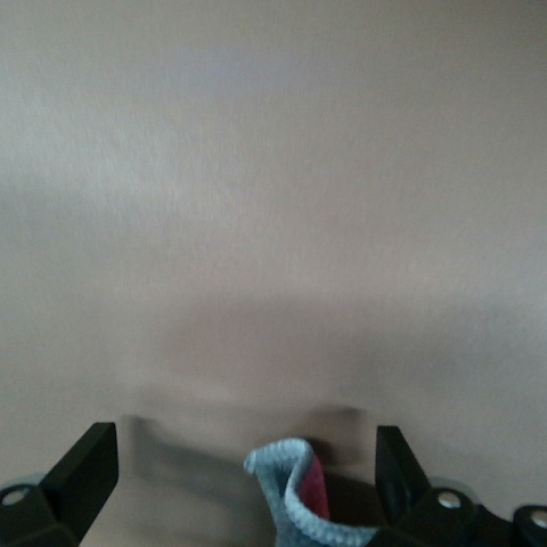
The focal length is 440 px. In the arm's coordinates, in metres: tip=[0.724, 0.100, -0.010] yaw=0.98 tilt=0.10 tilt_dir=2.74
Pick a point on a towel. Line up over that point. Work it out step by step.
Towel: at (291, 506)
Spot straight below the gripper: (250, 435)
Offset right in the picture ≈ 0.014 m
Offset up in the picture ≈ -0.006 m
Picture right, in the arm's axes = (cos(yaw), sin(yaw)) = (cos(0.98), sin(0.98)) = (0.557, 0.830)
Picture up, in the arm's axes = (-sin(yaw), cos(yaw)) = (-0.830, 0.557)
Move = offset right × picture right + offset up × picture up = 0.014 × (0.557, 0.830) + (-0.006) × (-0.830, 0.557) = (0.013, 0.008) m
New position = tip + move = (0.724, 0.100) + (0.013, 0.008) = (0.737, 0.108) m
Length of the move = √(0.013² + 0.008²) = 0.015 m
Lined up before moving (within 0.02 m)? 0.015 < 0.02, so yes
